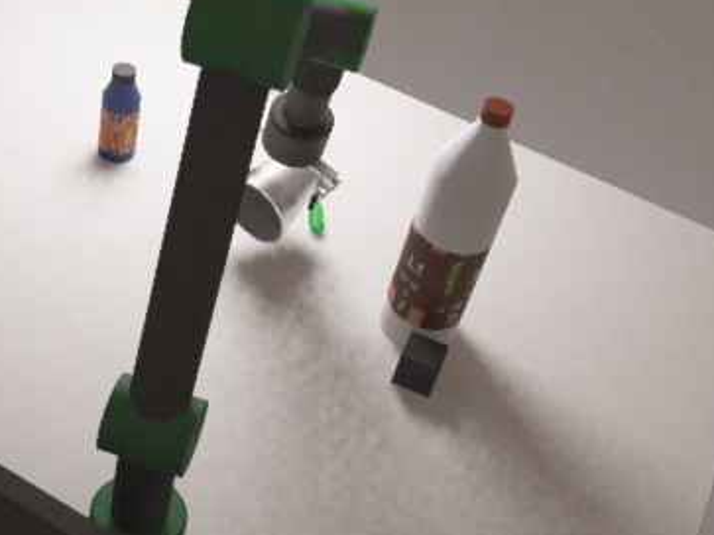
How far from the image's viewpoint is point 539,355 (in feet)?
4.327

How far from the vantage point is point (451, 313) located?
1239 mm

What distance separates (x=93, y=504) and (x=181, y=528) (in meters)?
0.083

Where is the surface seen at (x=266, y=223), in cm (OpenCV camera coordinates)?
(-10.7, -5.2, 132.2)

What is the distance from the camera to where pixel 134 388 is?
2.889 feet

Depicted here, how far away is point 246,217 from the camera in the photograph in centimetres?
132.0

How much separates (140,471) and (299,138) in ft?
1.372

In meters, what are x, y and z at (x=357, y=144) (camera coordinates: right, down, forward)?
(0.000, -0.169, 1.541)

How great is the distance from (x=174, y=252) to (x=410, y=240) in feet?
1.412

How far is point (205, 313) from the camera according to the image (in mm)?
848

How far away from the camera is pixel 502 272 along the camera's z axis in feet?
4.632

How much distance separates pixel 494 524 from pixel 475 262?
0.266 metres

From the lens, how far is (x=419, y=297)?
4.008 feet

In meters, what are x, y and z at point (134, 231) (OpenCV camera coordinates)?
(-0.264, -0.043, 1.316)

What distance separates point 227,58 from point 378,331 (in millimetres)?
593

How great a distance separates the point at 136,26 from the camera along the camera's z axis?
1638mm

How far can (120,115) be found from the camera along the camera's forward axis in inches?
53.11
